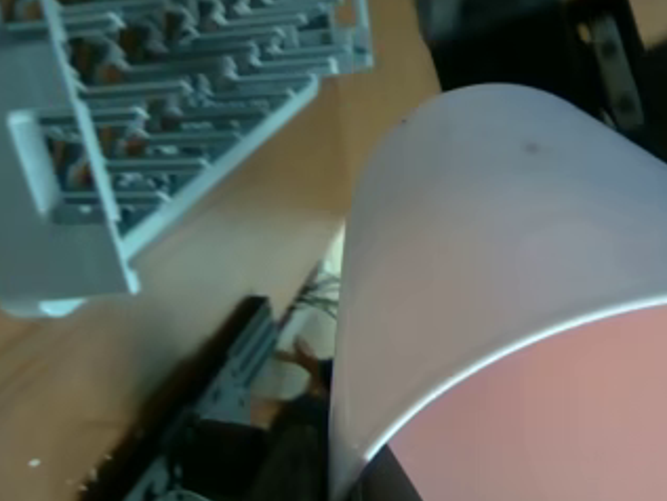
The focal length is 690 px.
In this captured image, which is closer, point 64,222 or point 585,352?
point 585,352

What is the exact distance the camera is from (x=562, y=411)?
0.122 meters

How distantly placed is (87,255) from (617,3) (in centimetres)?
28.4

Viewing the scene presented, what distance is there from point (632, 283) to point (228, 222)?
2.055 feet

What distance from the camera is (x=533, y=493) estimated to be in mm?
118

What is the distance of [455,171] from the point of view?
0.096 m

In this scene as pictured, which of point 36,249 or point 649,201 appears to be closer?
point 649,201

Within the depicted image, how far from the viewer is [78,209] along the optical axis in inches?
14.40

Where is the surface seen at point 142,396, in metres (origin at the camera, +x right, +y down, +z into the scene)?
(-0.153, 0.116, 0.550)

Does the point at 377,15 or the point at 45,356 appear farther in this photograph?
the point at 377,15

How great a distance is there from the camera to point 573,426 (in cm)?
12.1

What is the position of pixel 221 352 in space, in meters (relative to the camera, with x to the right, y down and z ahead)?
(-0.105, 0.095, 0.649)

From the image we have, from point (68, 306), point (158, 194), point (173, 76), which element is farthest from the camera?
point (173, 76)

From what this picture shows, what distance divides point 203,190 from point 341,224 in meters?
0.492

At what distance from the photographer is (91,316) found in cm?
49.1

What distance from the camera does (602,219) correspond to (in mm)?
75

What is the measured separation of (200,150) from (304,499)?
0.464 metres

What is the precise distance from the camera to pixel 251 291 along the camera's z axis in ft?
2.375

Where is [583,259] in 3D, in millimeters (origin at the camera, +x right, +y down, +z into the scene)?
(25, 1, 68)

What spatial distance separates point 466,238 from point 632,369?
0.054 m

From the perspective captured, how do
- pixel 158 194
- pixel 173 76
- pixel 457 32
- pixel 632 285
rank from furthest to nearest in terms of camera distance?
pixel 173 76 > pixel 158 194 > pixel 457 32 > pixel 632 285

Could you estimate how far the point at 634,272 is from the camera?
0.065 meters

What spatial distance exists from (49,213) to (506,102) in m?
0.310
